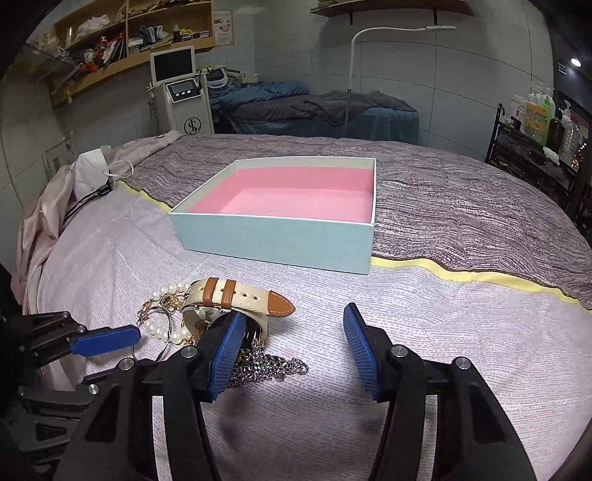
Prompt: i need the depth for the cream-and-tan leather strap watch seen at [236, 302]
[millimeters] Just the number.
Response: 110

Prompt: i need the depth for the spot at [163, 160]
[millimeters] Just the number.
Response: 507

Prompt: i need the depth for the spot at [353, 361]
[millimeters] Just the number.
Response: 123

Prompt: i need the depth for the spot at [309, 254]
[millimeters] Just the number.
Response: 181

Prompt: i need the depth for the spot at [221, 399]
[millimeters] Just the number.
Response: 111

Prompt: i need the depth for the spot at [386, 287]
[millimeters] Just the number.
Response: 161

